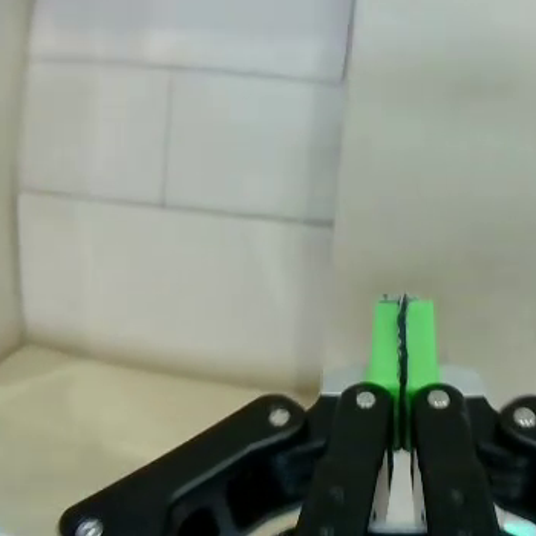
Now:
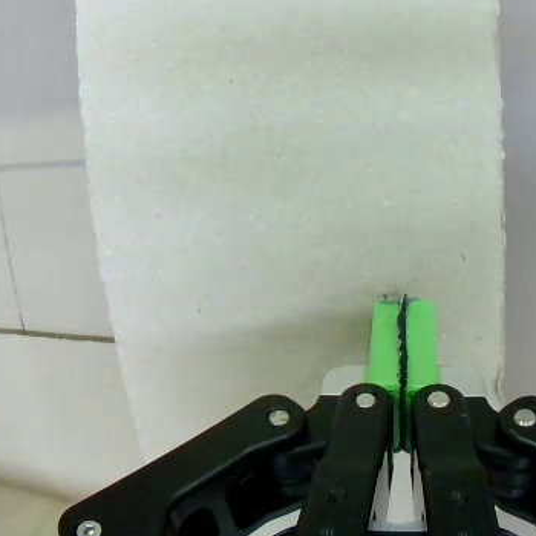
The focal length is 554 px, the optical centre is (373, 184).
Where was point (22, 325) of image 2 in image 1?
[162, 200]
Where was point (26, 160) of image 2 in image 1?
[206, 66]
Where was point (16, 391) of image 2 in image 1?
[135, 261]
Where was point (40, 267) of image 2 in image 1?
[196, 153]
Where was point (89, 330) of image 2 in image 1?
[229, 208]
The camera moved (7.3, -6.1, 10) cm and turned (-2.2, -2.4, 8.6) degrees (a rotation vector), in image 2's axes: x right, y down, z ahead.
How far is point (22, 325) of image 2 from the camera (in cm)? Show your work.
Same point in image 1: (162, 200)
Lens distortion: too large to triangulate
Estimated depth ≈ 26.2 cm
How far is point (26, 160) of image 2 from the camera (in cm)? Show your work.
Same point in image 1: (206, 66)
Lens distortion: too large to triangulate
Estimated depth ≈ 24.8 cm
